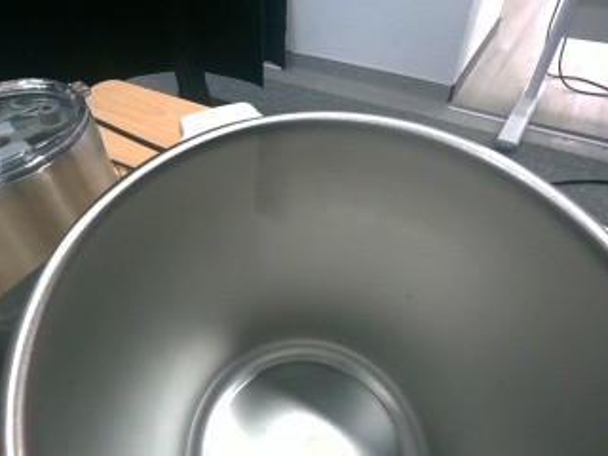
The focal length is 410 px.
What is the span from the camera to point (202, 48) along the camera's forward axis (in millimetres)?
1471

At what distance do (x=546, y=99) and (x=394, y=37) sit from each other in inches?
26.52

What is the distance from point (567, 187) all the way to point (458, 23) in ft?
2.236

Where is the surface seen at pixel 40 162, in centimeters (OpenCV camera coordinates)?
(-11.2, -2.8, 16.7)

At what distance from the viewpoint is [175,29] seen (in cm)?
143.9

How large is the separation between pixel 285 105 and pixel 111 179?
1.602 meters

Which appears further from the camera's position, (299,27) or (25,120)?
(299,27)

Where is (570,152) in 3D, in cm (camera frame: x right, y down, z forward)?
(94.2, -26.6, 152.9)

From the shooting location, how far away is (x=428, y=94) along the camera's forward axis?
172.7 centimetres

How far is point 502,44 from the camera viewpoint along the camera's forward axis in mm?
2087

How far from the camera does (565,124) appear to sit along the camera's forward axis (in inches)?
63.64

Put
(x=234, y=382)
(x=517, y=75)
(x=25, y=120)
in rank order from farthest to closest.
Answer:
(x=517, y=75) → (x=25, y=120) → (x=234, y=382)

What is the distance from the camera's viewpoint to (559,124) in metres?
1.617

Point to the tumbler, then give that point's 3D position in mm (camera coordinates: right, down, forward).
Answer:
[2,179], at (-124, -20, 160)

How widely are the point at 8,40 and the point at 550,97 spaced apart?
6.276 feet

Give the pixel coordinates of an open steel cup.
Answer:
(327, 285)

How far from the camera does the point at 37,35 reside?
1058 mm

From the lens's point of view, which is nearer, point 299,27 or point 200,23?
point 200,23

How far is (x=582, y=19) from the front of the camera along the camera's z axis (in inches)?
58.25
